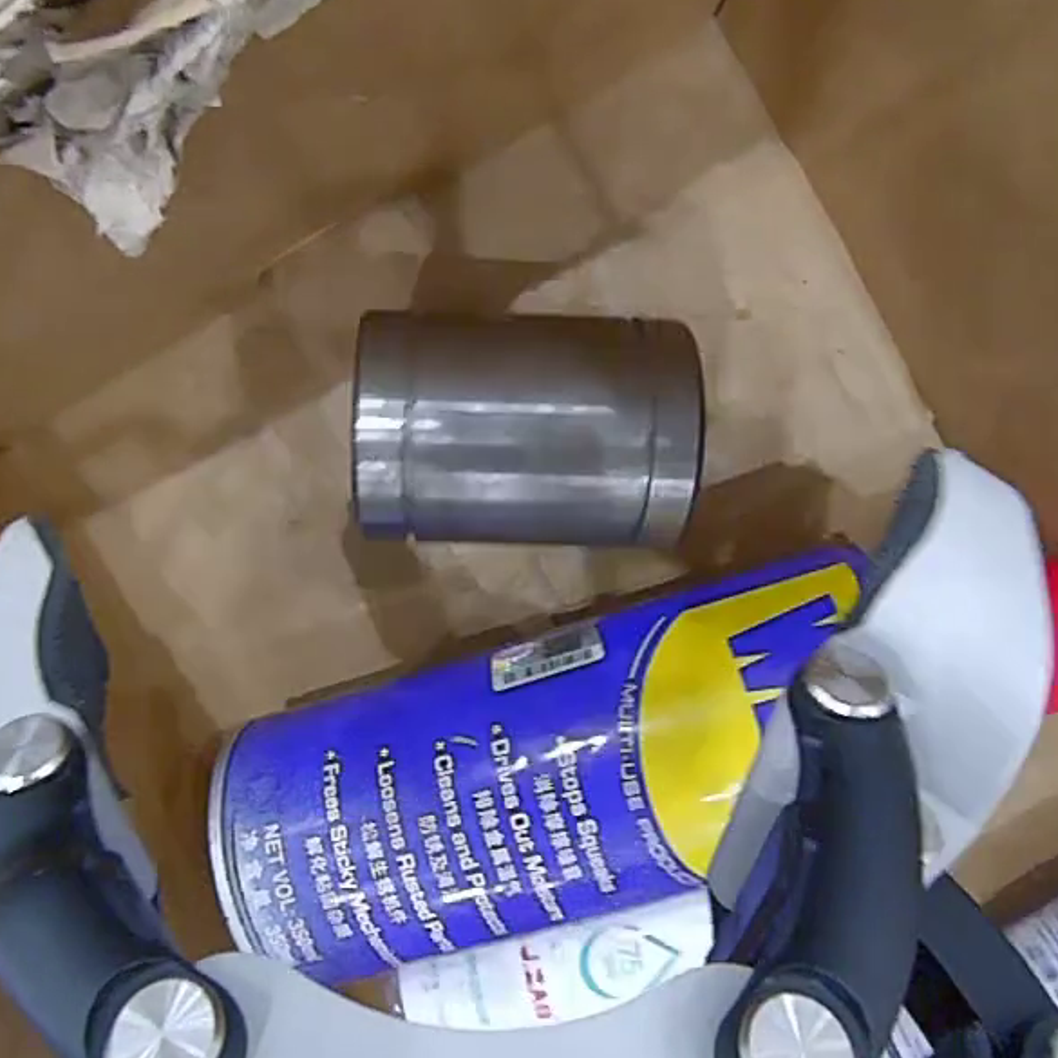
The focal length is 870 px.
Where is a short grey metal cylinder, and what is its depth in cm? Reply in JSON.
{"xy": [525, 429], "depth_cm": 17.7}
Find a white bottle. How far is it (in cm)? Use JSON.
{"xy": [538, 972], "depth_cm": 20.3}
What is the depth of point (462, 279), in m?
0.218
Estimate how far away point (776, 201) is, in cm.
20.8
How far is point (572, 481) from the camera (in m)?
0.179
